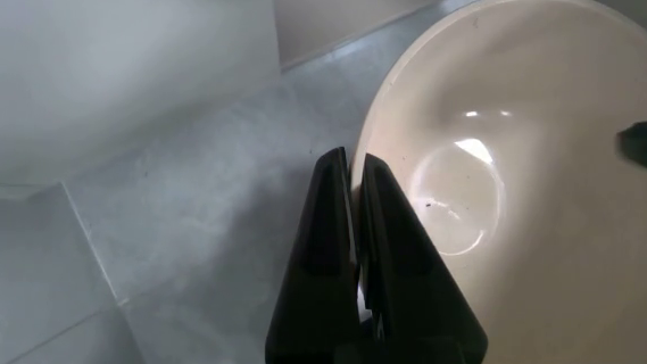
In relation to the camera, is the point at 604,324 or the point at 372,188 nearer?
the point at 372,188

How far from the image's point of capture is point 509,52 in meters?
0.139

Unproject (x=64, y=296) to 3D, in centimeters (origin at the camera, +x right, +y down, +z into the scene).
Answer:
(-39.3, 17.3, 55.5)

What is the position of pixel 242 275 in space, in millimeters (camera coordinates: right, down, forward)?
(-153, 177, 699)

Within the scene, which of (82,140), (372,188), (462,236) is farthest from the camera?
(82,140)

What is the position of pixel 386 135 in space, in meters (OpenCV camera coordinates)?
(0.024, -0.018, 0.141)

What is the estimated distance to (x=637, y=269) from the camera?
0.141m

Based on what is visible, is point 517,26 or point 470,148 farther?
point 470,148

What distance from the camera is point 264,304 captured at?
0.703 m

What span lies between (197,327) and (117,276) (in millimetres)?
172

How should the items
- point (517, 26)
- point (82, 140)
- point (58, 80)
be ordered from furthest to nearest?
point (82, 140) → point (58, 80) → point (517, 26)

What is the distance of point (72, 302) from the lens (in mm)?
566

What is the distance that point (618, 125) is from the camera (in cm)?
14.5

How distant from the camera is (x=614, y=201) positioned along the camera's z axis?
0.496ft

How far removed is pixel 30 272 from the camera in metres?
0.513

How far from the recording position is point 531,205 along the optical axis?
0.547ft

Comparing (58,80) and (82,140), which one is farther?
(82,140)

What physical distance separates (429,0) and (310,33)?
8.20 inches

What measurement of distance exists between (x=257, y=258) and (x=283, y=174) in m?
0.167

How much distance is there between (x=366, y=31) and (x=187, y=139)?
1.234ft

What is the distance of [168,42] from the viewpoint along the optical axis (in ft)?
1.147

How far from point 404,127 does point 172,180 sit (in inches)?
24.54
